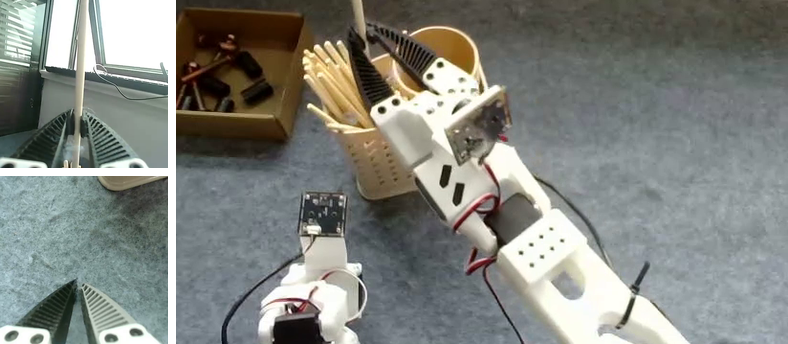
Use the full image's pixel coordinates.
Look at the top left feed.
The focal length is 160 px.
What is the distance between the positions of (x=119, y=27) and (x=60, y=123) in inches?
30.04

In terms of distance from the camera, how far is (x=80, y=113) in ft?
0.396

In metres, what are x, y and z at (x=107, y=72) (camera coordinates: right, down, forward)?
(0.134, -0.065, 0.911)

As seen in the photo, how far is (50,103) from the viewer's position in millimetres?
671

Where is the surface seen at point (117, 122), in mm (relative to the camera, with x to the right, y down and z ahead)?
(97, 111, 463)

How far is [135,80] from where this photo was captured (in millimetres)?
408

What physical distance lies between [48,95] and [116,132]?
1.131ft

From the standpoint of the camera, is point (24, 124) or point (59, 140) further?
point (24, 124)

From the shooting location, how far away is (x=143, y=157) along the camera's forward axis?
412 millimetres

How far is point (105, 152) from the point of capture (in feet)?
0.272

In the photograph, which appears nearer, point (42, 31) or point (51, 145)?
point (51, 145)

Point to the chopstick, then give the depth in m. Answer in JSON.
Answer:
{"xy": [80, 69], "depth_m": 0.113}

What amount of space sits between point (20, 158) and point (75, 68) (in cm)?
74.1

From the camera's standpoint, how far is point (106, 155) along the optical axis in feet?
0.266

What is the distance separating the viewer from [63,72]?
1.802 ft

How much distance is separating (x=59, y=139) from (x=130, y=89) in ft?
1.108

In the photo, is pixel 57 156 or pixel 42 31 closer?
pixel 57 156

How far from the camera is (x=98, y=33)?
851mm
